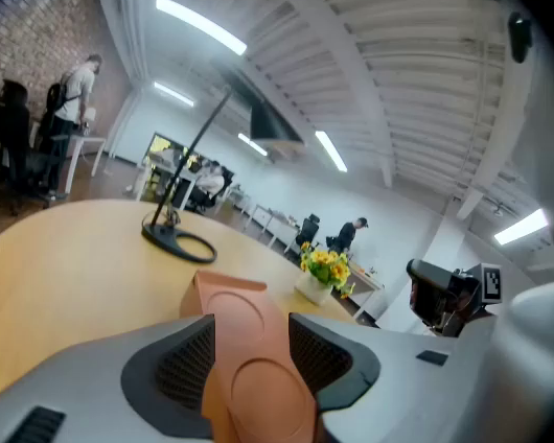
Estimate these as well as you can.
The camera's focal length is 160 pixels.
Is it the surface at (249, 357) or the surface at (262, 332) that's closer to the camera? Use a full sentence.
Of the surface at (262, 332) and the surface at (249, 357), the one nearer the lens is the surface at (249, 357).

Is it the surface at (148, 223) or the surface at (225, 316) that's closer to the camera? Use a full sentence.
Of the surface at (225, 316) and the surface at (148, 223), the one nearer the lens is the surface at (225, 316).

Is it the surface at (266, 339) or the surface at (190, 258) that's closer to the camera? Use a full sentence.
Of the surface at (190, 258) and the surface at (266, 339), the one nearer the lens is the surface at (266, 339).

